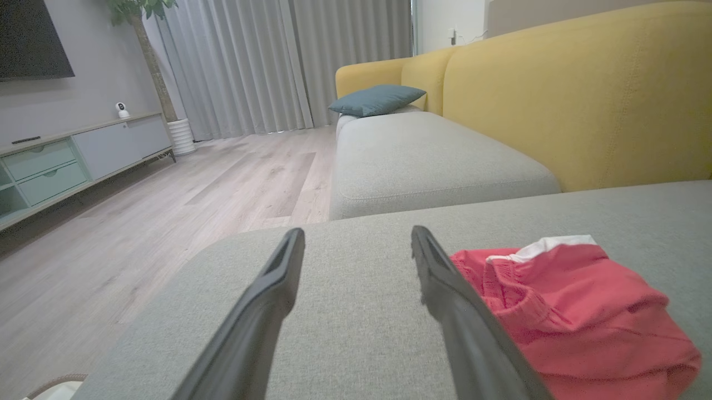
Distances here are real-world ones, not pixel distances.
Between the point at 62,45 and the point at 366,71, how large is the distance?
2.421 meters

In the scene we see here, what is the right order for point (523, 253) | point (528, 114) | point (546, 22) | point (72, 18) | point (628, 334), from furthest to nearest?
point (72, 18) > point (546, 22) > point (528, 114) > point (523, 253) > point (628, 334)

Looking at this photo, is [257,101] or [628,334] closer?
[628,334]

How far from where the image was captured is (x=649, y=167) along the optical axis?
1.812ft

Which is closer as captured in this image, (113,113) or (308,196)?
(308,196)

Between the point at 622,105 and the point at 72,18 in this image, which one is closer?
the point at 622,105

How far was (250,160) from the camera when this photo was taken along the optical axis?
2430mm

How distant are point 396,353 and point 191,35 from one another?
4.218 m

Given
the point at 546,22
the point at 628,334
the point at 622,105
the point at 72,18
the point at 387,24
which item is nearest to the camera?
the point at 628,334

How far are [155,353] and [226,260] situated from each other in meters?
0.159

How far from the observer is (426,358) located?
0.740 feet

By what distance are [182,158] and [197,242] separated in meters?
2.127

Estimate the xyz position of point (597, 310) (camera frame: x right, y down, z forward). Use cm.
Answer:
(15.7, 6.4, 17.0)

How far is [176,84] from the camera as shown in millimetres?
3389

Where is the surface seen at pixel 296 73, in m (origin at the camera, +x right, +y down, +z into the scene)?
(-0.743, -1.750, 3.378)

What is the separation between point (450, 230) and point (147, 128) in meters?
2.956

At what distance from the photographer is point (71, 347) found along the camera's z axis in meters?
0.758

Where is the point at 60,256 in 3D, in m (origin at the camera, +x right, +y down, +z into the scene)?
(-1.438, 0.215, 1.250)

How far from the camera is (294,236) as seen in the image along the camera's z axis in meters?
0.098

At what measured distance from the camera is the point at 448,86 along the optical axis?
143.0 cm

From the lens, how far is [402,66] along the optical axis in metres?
2.573

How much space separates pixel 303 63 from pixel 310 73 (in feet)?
0.437

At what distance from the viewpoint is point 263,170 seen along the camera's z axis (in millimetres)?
2121
